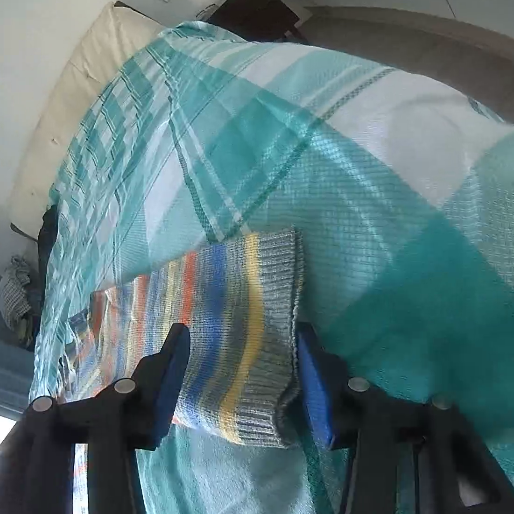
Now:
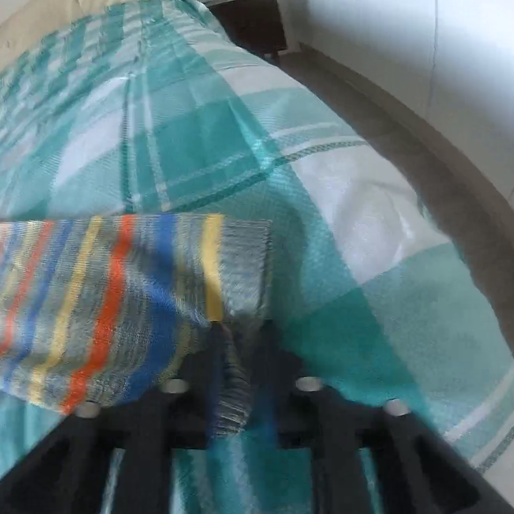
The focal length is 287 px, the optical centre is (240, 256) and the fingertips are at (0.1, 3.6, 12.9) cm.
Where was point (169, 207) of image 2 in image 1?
[239, 216]
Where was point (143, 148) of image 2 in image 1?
[203, 175]
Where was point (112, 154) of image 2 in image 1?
[182, 192]
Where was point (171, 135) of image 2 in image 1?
[220, 151]
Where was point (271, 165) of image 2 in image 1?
[310, 130]
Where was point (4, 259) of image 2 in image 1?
[122, 316]
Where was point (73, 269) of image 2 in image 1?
[164, 311]
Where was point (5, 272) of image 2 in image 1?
[126, 327]
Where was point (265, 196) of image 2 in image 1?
[314, 162]
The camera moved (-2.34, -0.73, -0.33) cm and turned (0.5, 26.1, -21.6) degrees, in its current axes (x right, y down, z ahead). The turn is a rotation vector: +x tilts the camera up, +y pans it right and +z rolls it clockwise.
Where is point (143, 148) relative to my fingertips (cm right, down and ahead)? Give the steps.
In image 1: (203, 175)
Lens distortion: too large to triangulate
Depth ≈ 19.4 cm
Right of the camera ≈ -7.2 cm
Down from the camera ≈ -8.0 cm
Offset = (right, down, depth) - fingertips = (-7.2, -8.0, 19.4) - (0.1, 3.6, 12.9) = (-7.3, -11.6, 6.5) cm
Would the fingertips close on that exact spot? no
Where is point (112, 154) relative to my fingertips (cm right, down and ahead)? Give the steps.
In image 1: (182, 192)
Lens distortion: too large to triangulate
Depth ≈ 20.5 cm
Right of the camera ≈ -10.3 cm
Down from the camera ≈ -8.2 cm
Offset = (right, down, depth) - fingertips = (-10.3, -8.2, 20.5) - (0.1, 3.6, 12.9) = (-10.4, -11.8, 7.6) cm
Would the fingertips close on that exact spot? no
